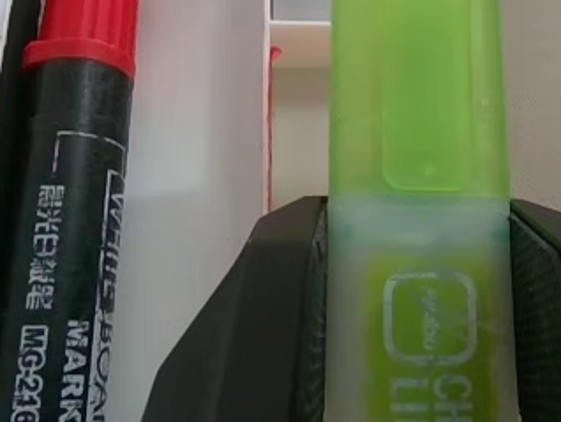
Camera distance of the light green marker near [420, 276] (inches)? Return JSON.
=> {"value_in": 3.5}
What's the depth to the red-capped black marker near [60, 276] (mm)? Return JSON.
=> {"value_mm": 124}
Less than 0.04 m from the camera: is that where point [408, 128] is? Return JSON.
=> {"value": false}
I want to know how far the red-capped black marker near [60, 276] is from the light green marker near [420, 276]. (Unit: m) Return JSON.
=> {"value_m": 0.066}
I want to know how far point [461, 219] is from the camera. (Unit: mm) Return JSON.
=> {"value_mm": 89}
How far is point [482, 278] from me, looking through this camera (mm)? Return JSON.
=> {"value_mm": 87}
